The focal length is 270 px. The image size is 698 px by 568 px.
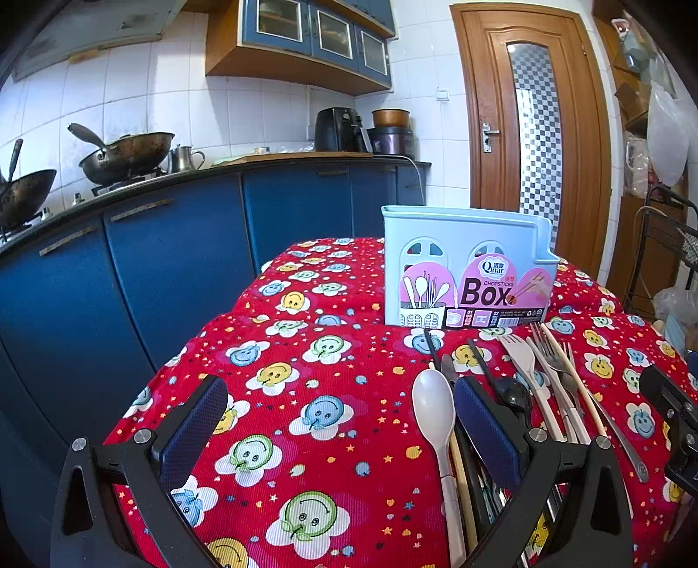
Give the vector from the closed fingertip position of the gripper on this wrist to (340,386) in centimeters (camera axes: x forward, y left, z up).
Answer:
(5.8, 0.2, -2.8)

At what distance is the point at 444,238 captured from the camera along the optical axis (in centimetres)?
21.4

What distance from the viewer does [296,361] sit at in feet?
0.716

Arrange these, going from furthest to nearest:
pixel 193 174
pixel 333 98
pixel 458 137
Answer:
1. pixel 333 98
2. pixel 458 137
3. pixel 193 174

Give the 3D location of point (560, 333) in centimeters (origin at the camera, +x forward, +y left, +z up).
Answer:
(21.0, -22.4, -3.5)

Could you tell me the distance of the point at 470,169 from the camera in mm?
1315

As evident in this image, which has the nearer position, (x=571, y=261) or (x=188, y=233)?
(x=188, y=233)

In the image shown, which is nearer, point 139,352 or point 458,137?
point 139,352

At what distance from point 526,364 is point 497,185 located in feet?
4.830

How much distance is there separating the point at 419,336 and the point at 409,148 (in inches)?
57.93

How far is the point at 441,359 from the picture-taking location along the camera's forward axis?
0.202m

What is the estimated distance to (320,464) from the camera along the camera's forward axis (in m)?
0.132

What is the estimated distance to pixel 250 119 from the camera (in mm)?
1038

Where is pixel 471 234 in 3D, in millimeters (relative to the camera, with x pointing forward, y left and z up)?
(207, -109, 55)

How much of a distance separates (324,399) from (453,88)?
1.744 metres

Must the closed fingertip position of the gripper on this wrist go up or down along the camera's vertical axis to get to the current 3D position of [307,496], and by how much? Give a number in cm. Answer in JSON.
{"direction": "down", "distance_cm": 6.8}

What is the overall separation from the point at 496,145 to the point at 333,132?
899mm

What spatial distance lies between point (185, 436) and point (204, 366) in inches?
6.27

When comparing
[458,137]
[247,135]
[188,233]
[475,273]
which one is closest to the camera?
[475,273]

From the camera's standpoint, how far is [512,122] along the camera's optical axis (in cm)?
102.0

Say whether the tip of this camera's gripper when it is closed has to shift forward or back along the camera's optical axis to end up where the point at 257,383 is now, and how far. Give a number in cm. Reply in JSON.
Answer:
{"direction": "forward", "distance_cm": 6.2}

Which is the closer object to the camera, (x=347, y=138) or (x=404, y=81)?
(x=347, y=138)

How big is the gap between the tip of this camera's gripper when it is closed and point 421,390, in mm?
68

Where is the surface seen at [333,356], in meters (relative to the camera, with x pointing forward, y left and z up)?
(0.219, 0.008, -0.047)

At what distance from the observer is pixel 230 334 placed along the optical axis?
0.833 feet

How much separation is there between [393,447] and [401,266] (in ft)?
0.494

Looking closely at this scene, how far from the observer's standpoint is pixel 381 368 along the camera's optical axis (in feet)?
0.665
